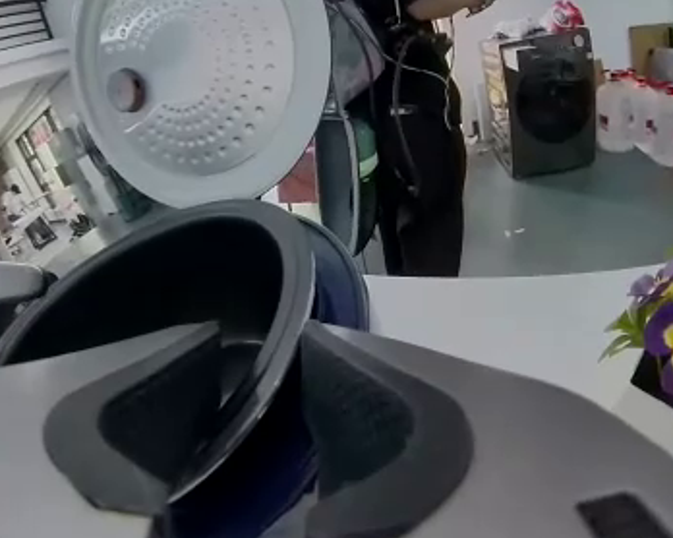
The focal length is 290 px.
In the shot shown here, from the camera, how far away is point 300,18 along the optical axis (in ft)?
0.454

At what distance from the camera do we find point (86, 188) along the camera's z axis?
333.1 cm

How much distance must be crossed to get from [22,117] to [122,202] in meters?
3.637

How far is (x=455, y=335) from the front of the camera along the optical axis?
0.352 meters

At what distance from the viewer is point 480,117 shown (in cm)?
220.4

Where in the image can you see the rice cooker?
(343, 279)

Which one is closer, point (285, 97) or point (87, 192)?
point (285, 97)

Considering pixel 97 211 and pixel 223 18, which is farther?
pixel 97 211

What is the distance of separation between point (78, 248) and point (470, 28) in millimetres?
5134

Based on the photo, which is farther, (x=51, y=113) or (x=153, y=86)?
(x=51, y=113)

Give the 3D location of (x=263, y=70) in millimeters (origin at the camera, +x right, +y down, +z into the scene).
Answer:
(-47, -139, 171)

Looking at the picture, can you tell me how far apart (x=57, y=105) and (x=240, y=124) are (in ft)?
19.260

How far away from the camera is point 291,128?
7.43 inches

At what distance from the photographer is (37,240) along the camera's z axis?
3.778m

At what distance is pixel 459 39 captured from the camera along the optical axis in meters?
1.875

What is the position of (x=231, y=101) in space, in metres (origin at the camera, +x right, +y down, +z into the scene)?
(-0.078, -0.128, 0.189)

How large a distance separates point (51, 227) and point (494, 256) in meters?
6.753

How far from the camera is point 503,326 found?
13.41 inches
